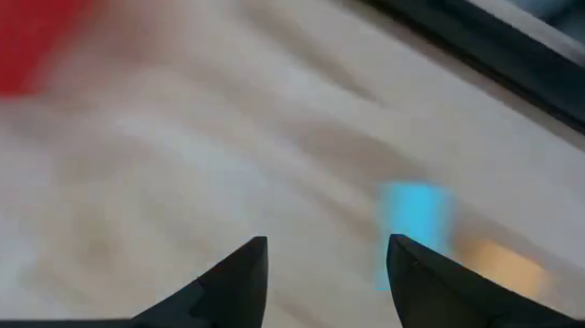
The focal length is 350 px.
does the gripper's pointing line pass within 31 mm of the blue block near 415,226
No.
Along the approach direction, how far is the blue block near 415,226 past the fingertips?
8.6 cm.
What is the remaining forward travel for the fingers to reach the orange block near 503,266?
7.5 cm.
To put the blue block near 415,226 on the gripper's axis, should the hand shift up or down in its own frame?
Down.
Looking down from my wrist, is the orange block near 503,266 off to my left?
No.
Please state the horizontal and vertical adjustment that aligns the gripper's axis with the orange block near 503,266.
Right by 11.0 cm, down by 5.4 cm.
